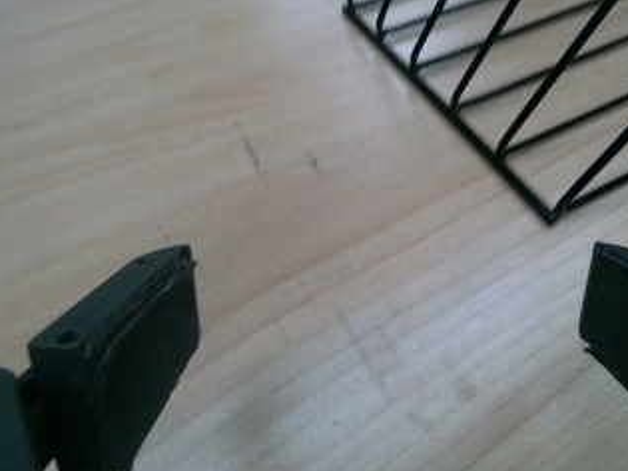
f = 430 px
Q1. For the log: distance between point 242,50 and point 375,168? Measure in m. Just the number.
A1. 0.102

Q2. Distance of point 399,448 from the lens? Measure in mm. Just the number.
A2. 117

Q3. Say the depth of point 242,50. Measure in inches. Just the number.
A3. 8.6

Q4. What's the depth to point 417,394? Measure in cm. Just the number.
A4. 12.4

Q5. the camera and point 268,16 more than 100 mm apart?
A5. yes

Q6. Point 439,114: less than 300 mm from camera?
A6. yes

